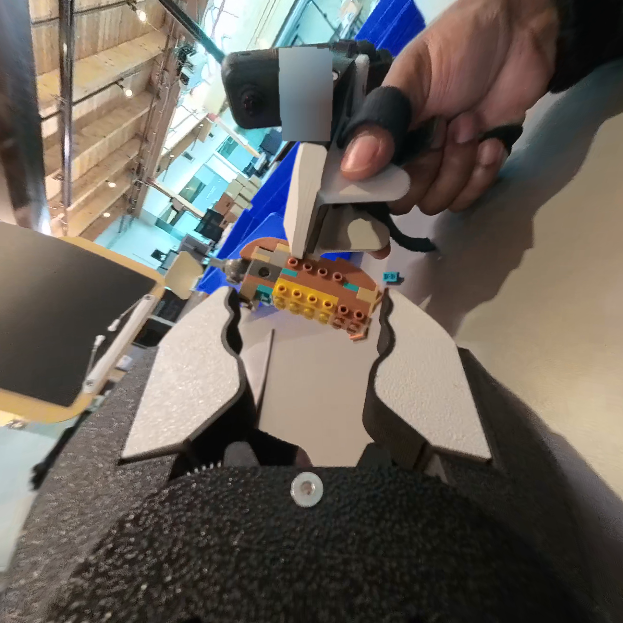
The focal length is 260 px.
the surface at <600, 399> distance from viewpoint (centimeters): 9.7
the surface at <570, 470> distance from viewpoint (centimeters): 9.4
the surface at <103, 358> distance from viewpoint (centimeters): 49.5
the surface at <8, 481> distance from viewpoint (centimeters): 385.9
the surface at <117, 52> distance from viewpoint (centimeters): 406.5
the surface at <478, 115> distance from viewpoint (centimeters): 15.2
